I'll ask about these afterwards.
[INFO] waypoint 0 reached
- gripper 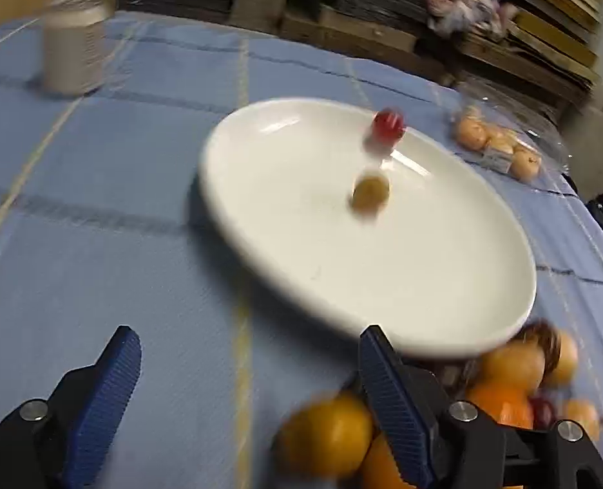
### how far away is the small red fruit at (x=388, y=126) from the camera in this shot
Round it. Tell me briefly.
35 centimeters.

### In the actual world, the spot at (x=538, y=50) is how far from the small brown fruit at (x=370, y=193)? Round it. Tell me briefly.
About 140 centimeters.

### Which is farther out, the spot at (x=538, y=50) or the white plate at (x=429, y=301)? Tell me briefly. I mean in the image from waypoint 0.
The spot at (x=538, y=50) is the more distant one.

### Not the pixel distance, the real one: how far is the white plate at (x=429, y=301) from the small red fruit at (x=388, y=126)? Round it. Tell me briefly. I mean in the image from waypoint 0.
About 17 centimeters, straight-line.

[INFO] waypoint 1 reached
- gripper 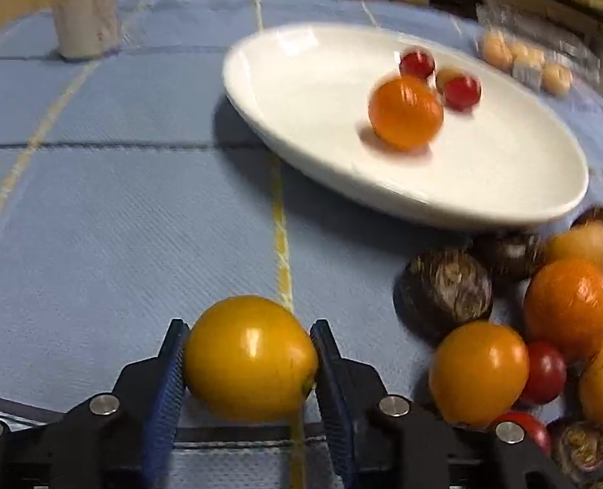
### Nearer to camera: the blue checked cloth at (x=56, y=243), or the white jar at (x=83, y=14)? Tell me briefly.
The blue checked cloth is closer.

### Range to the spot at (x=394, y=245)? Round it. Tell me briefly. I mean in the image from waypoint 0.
Depth: 28 centimeters.

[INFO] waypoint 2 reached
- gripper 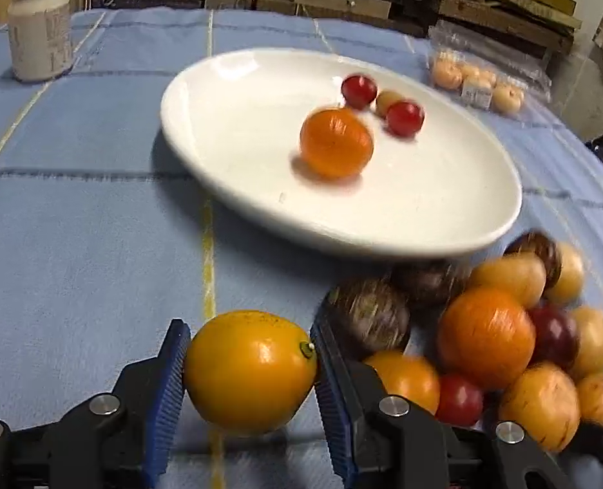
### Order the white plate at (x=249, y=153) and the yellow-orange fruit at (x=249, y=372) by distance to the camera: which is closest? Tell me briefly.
The yellow-orange fruit is nearer.

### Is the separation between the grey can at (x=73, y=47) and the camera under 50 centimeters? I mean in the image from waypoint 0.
Yep.

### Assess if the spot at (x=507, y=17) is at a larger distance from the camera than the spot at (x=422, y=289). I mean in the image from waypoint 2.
Yep.

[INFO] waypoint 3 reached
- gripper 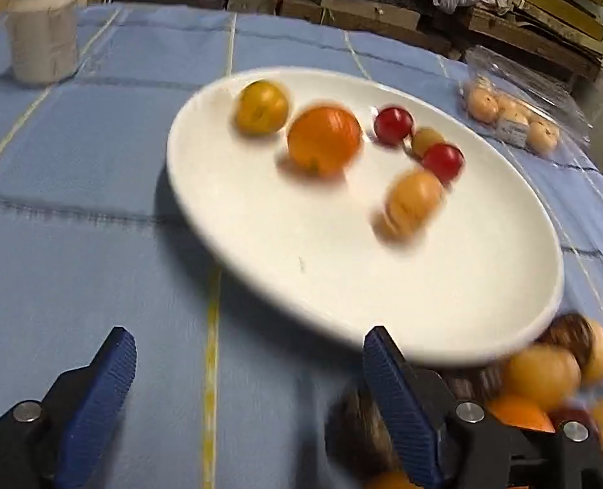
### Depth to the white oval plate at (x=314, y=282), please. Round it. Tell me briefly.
The depth is 19 centimeters.

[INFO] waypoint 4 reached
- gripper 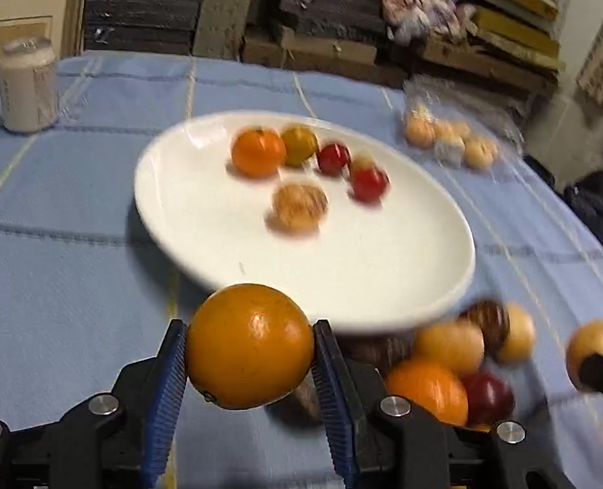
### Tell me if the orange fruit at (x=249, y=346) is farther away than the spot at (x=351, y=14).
Nope.

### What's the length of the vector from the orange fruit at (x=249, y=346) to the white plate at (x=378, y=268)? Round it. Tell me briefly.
19 centimeters or so.

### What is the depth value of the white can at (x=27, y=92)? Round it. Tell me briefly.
I'd estimate 29 centimeters.

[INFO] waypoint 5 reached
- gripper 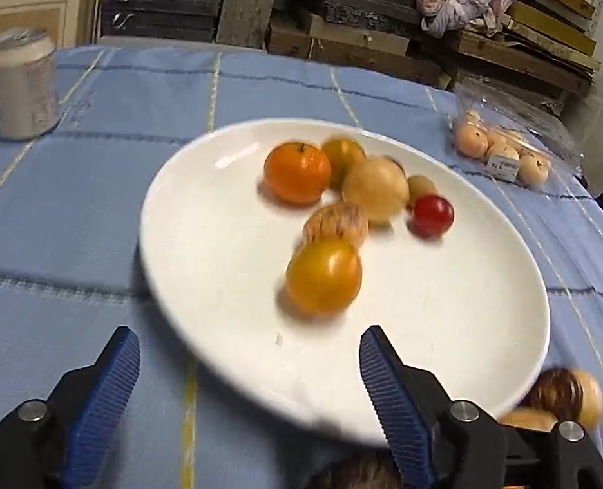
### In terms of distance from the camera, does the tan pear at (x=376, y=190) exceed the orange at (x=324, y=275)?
Yep.

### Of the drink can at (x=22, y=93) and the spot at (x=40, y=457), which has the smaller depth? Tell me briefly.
The closer one is the spot at (x=40, y=457).

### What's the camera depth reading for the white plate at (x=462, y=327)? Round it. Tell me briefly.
I'd estimate 23 centimeters.

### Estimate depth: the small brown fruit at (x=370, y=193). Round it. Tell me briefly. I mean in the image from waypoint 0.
Roughly 29 centimeters from the viewpoint.

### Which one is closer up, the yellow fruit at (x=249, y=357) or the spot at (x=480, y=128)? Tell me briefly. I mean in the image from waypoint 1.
The yellow fruit at (x=249, y=357) is closest.

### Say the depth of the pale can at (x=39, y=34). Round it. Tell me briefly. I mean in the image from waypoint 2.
About 26 centimeters.

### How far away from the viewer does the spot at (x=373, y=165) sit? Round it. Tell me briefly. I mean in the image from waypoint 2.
The spot at (x=373, y=165) sits about 28 centimeters away.

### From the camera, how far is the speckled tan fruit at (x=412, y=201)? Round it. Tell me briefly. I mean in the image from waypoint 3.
I'd estimate 21 centimeters.

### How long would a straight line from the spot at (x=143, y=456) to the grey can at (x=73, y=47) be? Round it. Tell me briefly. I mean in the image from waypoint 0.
About 32 centimeters apart.

